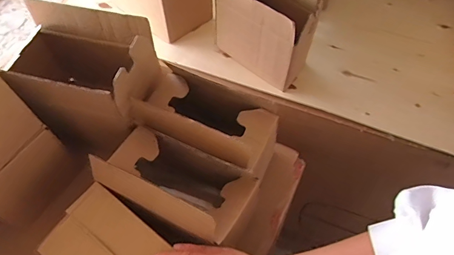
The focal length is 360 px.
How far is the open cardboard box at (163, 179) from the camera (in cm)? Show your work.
Edge pixels: (90, 155), (241, 228)
Physical size: about 24.3 cm
Size in the image = sqrt((241 - 90)^2 + (228 - 155)^2) = 168 px
Distance from the camera = focal length * physical size / size in the image = 360 * 24.3 / 168 = 52.1 cm
